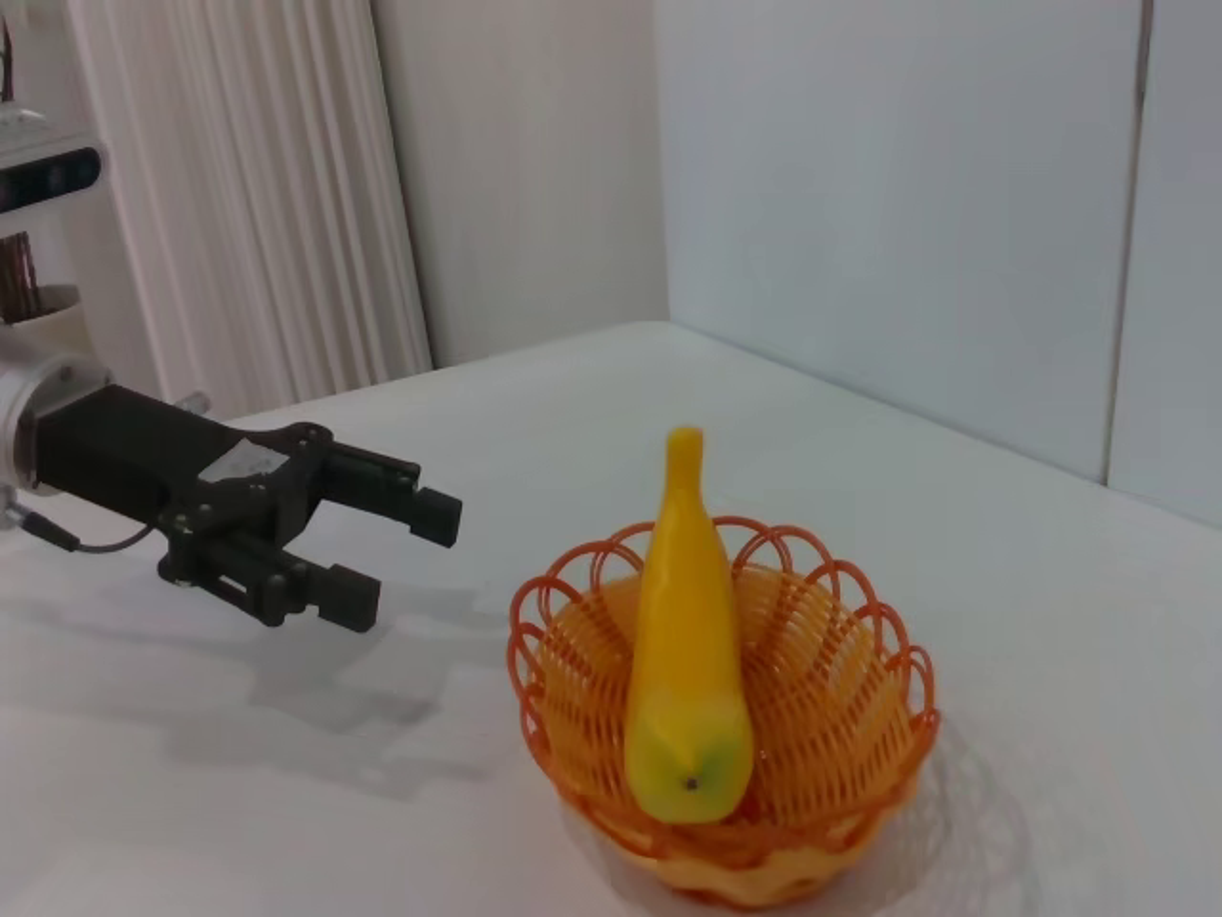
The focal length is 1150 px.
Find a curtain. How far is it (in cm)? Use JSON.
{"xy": [251, 193], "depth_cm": 171.7}
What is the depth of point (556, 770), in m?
0.344
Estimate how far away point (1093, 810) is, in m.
0.346
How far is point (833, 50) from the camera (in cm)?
63.8
